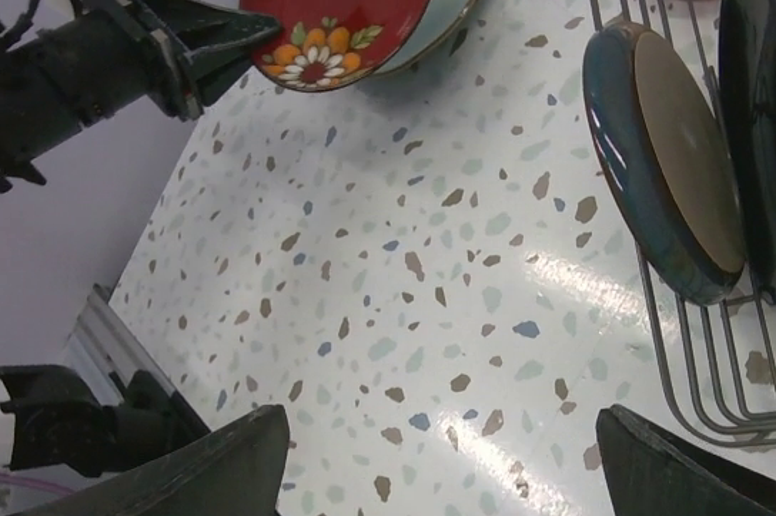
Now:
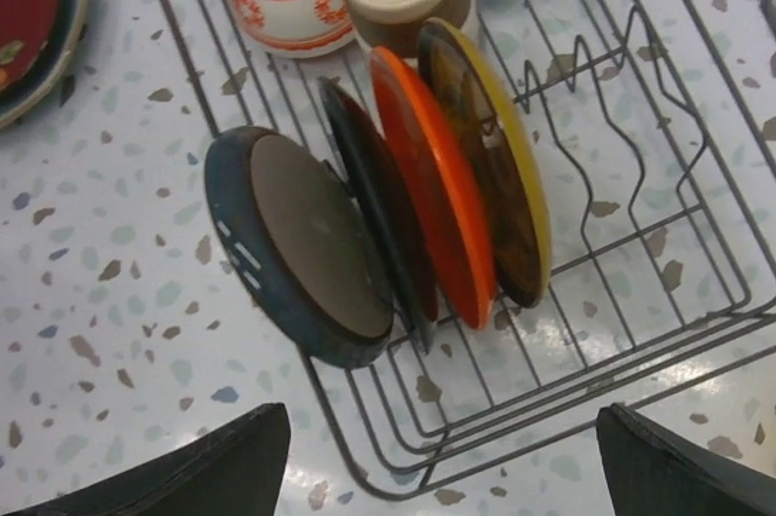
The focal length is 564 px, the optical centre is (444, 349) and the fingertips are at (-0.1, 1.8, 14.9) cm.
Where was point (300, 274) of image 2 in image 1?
[665, 170]
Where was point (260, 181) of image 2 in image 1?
[641, 71]
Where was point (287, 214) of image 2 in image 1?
[662, 111]
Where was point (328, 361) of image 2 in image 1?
[667, 280]
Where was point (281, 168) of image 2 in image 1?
[661, 68]
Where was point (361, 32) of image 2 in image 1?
out of view
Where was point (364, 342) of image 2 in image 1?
[709, 273]
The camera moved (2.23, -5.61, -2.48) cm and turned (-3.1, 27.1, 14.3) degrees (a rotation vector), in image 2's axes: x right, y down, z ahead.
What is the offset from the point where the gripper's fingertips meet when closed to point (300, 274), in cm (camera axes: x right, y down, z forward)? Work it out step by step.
Same point in image 1: (665, 170)
Lens distortion: small
Without the rotation = (665, 170) rotated by (3.1, -27.1, -14.3) degrees = (339, 130)
Disparity in y = 130 − 274 = -144 px
Pixels from centre = 130 − 349 = -219 px
Depth = (focal length × move down − pixels from centre × move ahead) / disparity = (564 × (-5.61) − (-219) × (-2.48)) / (-144) = (-3164.04 − 543.12) / (-144) = -3707.16 / (-144) = 25.7 cm
Right of the camera = (x − centre x) × depth / focal length = (300 − 444) × 25.7 / 564 = -6.6 cm
Down from the camera = (y − centre y) × depth / focal length = (274 − 349) × 25.7 / 564 = -3.4 cm
From the fingertips = (right, down, depth) − fingertips = (-6.6, -3.4, 25.7) − (-0.1, 1.8, 14.9) = (-6.5, -5.2, 10.8) cm
Between the fingers? no
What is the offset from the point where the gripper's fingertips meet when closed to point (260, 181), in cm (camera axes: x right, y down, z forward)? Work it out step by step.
Same point in image 1: (641, 71)
Lens distortion: small
Without the rotation = (641, 71) rotated by (3.1, -27.1, -14.3) degrees = (292, 31)
Disparity in y = 31 − 181 = -150 px
Pixels from centre = 31 − 349 = -318 px
Depth = (focal length × move down − pixels from centre × move ahead) / disparity = (564 × (-5.61) − (-318) × (-2.48)) / (-150) = (-3164.04 − 788.64) / (-150) = -3952.68 / (-150) = 26.4 cm
Right of the camera = (x − centre x) × depth / focal length = (260 − 444) × 26.4 / 564 = -8.6 cm
Down from the camera = (y − centre y) × depth / focal length = (181 − 349) × 26.4 / 564 = -7.9 cm
From the fingertips = (right, down, depth) − fingertips = (-8.6, -7.9, 26.4) − (-0.1, 1.8, 14.9) = (-8.5, -9.7, 11.5) cm
Between the fingers? no
